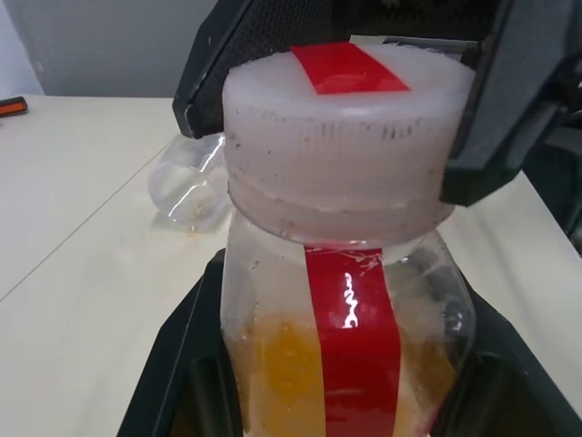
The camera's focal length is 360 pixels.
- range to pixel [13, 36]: 67 cm
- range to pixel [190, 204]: 32 cm
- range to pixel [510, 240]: 27 cm
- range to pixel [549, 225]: 28 cm
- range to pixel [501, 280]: 24 cm
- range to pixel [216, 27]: 7 cm
